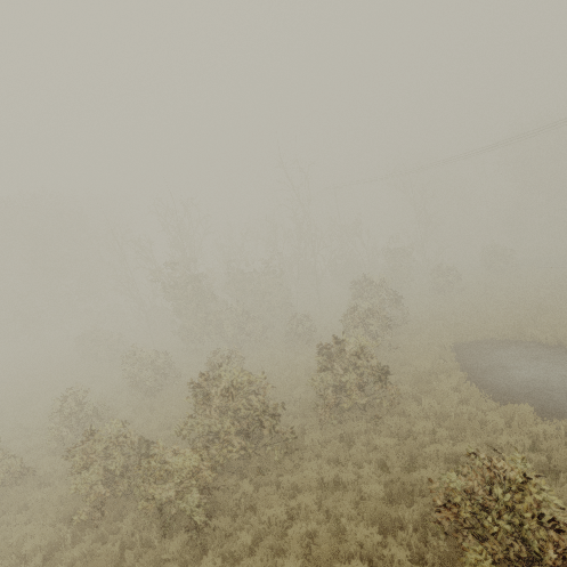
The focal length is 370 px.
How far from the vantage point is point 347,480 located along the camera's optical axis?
350 inches

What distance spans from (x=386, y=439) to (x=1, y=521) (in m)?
10.6

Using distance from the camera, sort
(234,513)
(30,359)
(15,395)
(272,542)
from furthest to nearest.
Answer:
(30,359) > (15,395) > (234,513) > (272,542)

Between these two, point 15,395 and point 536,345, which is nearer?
point 536,345

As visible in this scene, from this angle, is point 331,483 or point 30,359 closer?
point 331,483

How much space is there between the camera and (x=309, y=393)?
14838 mm

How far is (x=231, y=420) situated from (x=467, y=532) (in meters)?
5.90

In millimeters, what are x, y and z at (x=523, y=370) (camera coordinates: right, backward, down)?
(9354, -13607, 3391)

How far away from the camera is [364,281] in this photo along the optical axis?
71.1 ft

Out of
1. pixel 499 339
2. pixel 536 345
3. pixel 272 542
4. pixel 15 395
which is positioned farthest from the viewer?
pixel 15 395

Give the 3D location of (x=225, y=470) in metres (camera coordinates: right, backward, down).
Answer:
(-1.59, -10.31, 5.25)

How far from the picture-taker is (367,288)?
21449 millimetres

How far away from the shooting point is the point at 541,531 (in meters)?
4.87

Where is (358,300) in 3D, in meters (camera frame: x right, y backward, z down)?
(4.46, -21.03, 1.03)

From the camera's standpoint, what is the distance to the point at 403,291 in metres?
32.8

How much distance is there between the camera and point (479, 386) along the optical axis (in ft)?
42.5

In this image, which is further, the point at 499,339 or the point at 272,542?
the point at 499,339

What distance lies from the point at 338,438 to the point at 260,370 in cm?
722

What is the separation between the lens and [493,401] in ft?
38.5

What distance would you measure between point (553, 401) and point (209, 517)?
10735 millimetres

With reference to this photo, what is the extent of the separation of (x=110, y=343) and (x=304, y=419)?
18939mm

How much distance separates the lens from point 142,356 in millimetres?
18238
